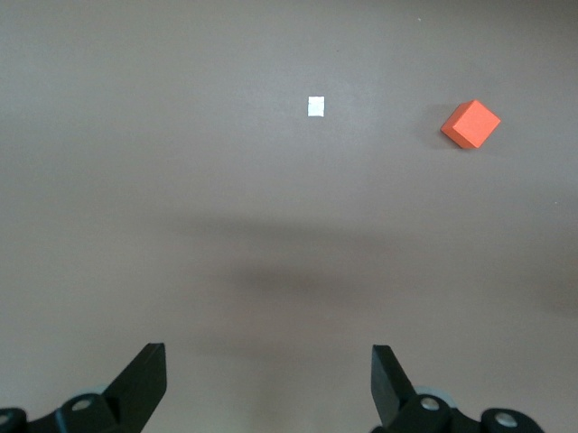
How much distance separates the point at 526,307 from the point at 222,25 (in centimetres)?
67.3

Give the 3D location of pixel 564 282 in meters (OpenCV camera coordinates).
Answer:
(0.456, 0.104, 0.580)

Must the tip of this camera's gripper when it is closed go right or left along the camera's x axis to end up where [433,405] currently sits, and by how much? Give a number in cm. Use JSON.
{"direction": "right", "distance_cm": 5.2}

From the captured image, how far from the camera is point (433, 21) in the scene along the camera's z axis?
1.674ft

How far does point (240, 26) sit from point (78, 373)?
2.212 ft

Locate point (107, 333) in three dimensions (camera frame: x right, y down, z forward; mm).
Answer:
(-336, 205, 631)

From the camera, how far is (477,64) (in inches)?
20.43

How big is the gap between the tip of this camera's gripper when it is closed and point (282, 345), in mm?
485

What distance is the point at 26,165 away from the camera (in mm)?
575

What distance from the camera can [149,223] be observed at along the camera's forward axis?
58.6cm

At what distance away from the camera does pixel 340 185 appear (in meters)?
0.562

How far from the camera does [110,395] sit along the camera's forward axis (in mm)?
113

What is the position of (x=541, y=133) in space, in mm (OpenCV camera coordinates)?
(385, -134, 535)

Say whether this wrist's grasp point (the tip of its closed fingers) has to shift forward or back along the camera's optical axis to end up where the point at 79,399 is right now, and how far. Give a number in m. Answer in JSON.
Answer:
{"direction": "back", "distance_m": 0.060}

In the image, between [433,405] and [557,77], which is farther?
[557,77]

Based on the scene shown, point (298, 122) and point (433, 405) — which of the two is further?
point (298, 122)

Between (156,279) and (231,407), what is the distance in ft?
0.919

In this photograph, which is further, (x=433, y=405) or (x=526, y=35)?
(x=526, y=35)

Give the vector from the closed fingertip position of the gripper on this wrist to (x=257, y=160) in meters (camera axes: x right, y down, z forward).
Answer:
(-0.044, -0.159, 0.395)

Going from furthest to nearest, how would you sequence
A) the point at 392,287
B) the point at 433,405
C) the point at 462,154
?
1. the point at 392,287
2. the point at 462,154
3. the point at 433,405

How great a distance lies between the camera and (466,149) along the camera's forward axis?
544 mm

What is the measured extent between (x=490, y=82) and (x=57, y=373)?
902 millimetres

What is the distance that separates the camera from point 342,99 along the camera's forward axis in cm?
53.6

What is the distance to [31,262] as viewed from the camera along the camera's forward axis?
1.998 feet

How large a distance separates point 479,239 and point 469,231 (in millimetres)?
22

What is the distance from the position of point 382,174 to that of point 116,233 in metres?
0.453

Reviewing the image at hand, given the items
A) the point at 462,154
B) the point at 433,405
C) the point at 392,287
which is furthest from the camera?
the point at 392,287
